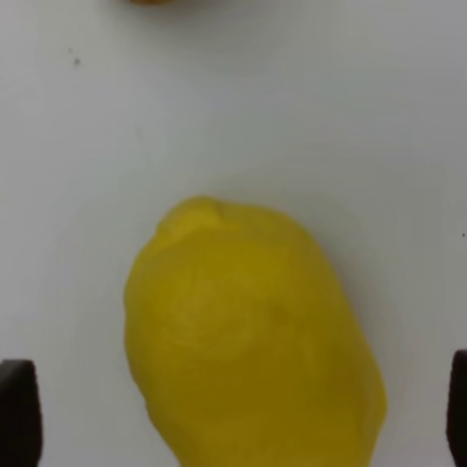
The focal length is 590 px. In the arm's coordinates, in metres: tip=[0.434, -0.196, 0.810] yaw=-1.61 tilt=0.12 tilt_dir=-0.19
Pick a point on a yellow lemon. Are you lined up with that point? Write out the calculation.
Yellow lemon: pixel (255, 370)
Where the gripper would land: (232, 343)
Gap right in the picture ≈ 0.005 m
Gap up in the picture ≈ -0.007 m
Picture right, in the arm's axes = (cos(yaw), sin(yaw)) = (cos(-1.61), sin(-1.61)) = (-0.039, -0.999)
Picture up, in the arm's axes = (-sin(yaw), cos(yaw)) = (0.999, -0.039)
Move = gap right × picture right + gap up × picture up = 0.005 × (-0.039, -0.999) + (-0.007) × (0.999, -0.039) = (-0.007, -0.005) m
Goal = tip + move = (0.434, -0.196) + (-0.007, -0.005) = (0.427, -0.201) m
Distance to move = √((-0.007)² + (-0.005)²) = 0.009 m
Lined up (within 0.02 m)? 0.009 < 0.02, so yes
